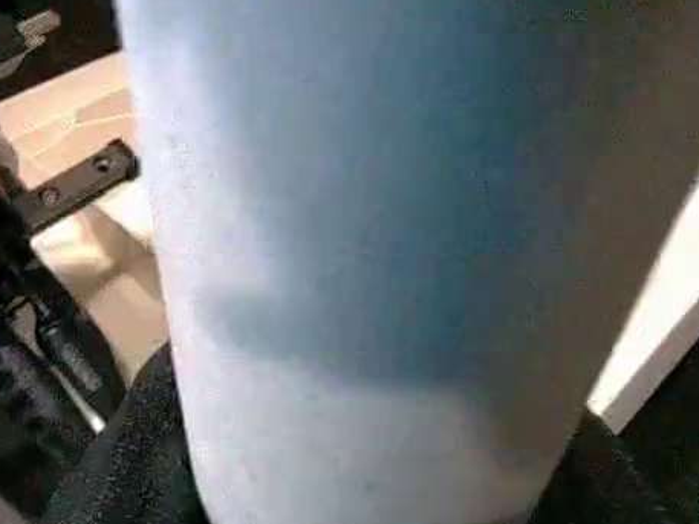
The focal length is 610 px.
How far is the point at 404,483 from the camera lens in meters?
0.06

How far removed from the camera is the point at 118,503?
6.5 centimetres

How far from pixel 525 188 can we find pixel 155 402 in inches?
2.34

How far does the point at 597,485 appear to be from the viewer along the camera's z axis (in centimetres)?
7.4

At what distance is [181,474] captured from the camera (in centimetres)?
7.3

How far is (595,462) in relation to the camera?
0.251ft

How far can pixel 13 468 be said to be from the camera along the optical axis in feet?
0.66

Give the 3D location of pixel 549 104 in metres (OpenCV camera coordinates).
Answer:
(0.012, -0.010, 0.040)

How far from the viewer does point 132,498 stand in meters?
0.07

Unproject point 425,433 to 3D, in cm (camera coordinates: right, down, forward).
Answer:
(0.7, 1.6, 5.5)

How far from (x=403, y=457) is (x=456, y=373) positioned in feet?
0.04

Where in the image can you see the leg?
[340,318]

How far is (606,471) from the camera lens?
0.07 metres
